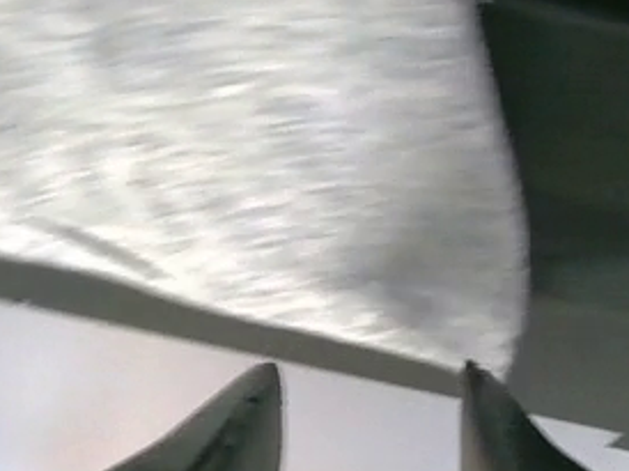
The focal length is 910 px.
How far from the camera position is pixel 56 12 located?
0.118 metres

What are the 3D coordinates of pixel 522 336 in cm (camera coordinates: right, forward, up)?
(4.3, 18.5, -2.1)

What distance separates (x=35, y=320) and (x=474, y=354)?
118 mm

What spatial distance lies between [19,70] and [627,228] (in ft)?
0.325

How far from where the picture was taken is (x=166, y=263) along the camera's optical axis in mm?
160

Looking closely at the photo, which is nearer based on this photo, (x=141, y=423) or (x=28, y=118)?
(x=28, y=118)

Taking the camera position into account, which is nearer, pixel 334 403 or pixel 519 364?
pixel 519 364

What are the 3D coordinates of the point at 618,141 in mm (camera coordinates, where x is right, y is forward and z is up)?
(47, 137, 15)

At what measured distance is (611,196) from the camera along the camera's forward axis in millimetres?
147

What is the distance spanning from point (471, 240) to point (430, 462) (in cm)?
12.7

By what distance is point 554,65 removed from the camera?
129 millimetres

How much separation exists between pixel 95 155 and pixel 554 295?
8.8cm

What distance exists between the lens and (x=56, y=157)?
140 mm

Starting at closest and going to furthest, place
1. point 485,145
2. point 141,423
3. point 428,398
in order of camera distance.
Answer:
1. point 485,145
2. point 428,398
3. point 141,423

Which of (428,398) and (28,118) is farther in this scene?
(428,398)

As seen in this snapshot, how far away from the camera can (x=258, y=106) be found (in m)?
0.128

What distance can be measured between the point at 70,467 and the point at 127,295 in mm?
150

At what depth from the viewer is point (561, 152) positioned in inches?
5.58

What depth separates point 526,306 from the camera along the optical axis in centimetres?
17.6

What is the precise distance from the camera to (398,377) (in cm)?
21.1

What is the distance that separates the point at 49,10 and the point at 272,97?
0.030m

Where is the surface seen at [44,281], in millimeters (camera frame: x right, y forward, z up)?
(-61, 210, -11)

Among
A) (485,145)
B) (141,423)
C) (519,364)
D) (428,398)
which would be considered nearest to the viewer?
(485,145)
